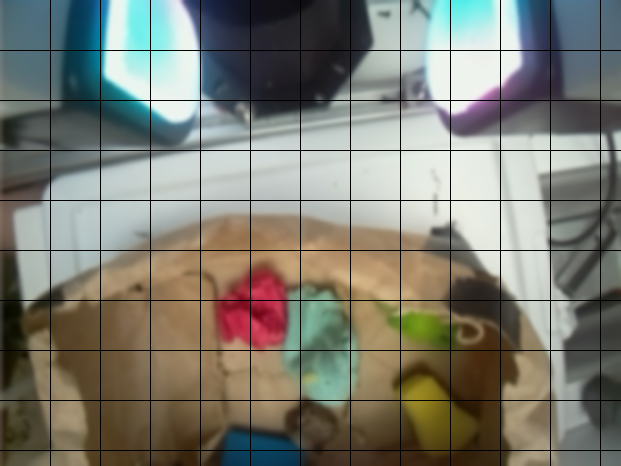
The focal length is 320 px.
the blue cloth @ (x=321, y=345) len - 8 cm
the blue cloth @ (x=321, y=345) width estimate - 5 cm
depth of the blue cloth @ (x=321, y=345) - 22 cm
